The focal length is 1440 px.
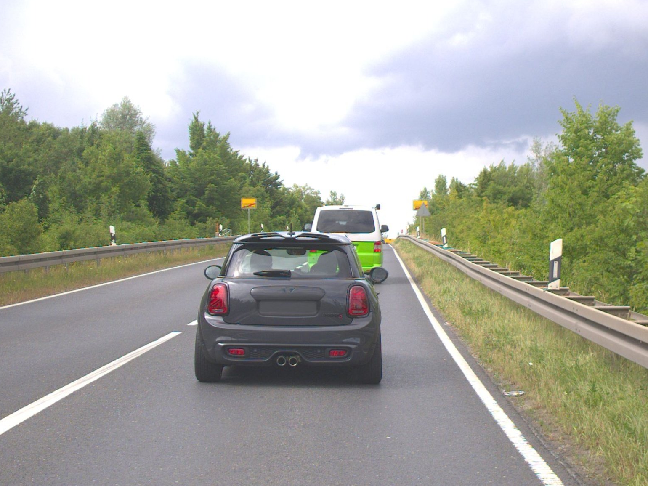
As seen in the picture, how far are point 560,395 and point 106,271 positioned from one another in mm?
25003

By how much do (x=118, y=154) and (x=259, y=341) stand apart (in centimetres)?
4970

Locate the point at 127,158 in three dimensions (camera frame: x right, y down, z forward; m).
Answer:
(-8.39, -3.59, 61.51)

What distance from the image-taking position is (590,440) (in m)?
10.2

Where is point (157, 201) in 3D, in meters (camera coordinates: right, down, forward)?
(-7.74, -1.93, 67.00)

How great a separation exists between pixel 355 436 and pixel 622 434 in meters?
1.90

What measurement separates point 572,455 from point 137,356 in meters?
7.28

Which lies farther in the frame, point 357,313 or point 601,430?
point 357,313

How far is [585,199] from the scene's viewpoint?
29927 mm

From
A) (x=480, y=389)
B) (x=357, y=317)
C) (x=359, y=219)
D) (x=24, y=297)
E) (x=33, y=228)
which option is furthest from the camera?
(x=33, y=228)

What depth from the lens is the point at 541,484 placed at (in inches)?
340

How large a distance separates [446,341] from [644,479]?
1033 cm

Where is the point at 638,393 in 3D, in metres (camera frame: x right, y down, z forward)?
(2.46, 1.17, 11.34)

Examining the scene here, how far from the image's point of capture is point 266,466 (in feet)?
29.6

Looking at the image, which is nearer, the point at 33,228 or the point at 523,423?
the point at 523,423

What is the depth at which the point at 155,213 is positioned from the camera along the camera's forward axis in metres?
66.5

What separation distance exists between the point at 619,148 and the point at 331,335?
74.5ft

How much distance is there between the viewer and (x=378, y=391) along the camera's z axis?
12984mm

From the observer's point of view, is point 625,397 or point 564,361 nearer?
point 625,397

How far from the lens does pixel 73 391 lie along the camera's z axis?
12616mm

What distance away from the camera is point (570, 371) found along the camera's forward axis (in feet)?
43.0

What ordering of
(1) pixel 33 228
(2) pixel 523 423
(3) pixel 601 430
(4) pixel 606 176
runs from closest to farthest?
(3) pixel 601 430 → (2) pixel 523 423 → (4) pixel 606 176 → (1) pixel 33 228

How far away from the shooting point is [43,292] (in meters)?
27.5
